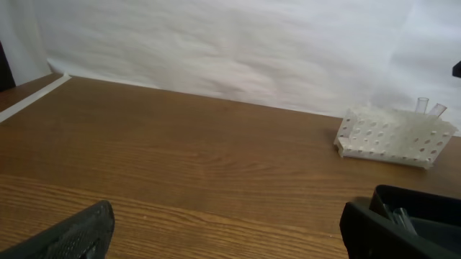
Viewed in portrait after an anticlockwise quarter-turn, does the white perforated plastic rack at (394, 136) lie toward the top or bottom?
(1) bottom (2) top
Answer: (2)
Dragging the test tube at (421, 104) to the right in the image: toward the centre or away from the centre?
(1) toward the centre (2) away from the centre
Answer: (2)
Pulling the white perforated plastic rack at (394, 136) to centre it in the picture: is the leading edge its right or left side?
(1) left (2) right
Answer: (1)
